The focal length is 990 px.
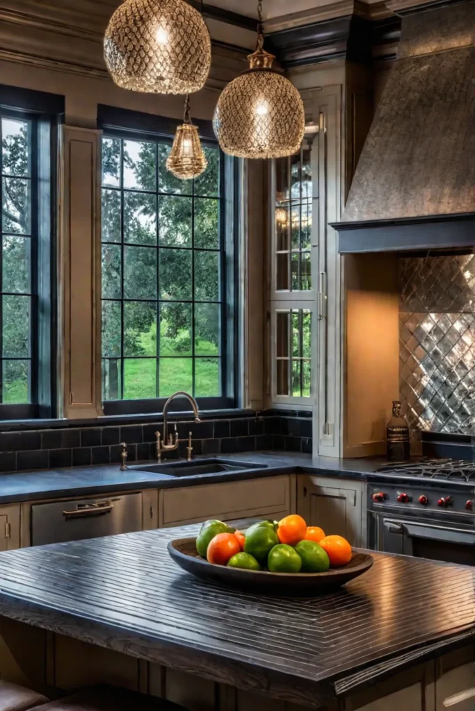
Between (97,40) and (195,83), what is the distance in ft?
8.76

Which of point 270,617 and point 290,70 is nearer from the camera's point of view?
point 270,617

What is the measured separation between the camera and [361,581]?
108 inches

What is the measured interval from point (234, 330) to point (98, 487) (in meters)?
1.85

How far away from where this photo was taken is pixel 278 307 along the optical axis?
5.90m

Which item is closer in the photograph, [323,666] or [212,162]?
[323,666]

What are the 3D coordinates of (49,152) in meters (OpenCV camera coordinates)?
(-0.96, -1.04, 5.05)

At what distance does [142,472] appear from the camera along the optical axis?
4.90 m

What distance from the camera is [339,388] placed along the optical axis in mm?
5441

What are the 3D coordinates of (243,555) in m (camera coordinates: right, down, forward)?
(0.01, 0.53, 2.65)

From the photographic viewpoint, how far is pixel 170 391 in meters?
5.68

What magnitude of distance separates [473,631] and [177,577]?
849 millimetres

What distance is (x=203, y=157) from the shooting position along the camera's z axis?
12.7 ft

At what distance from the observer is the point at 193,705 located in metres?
2.46

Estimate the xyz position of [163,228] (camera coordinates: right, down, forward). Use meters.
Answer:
(-0.42, -0.72, 5.64)

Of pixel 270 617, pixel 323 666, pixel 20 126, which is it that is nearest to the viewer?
pixel 323 666

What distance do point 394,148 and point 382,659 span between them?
137 inches

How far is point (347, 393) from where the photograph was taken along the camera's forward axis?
5441 mm

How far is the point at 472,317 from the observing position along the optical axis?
17.6 ft

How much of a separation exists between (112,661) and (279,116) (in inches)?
63.9

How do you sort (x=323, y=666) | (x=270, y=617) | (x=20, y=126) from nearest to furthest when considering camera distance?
(x=323, y=666) → (x=270, y=617) → (x=20, y=126)

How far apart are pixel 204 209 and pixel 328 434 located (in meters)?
1.52

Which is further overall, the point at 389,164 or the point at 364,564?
the point at 389,164
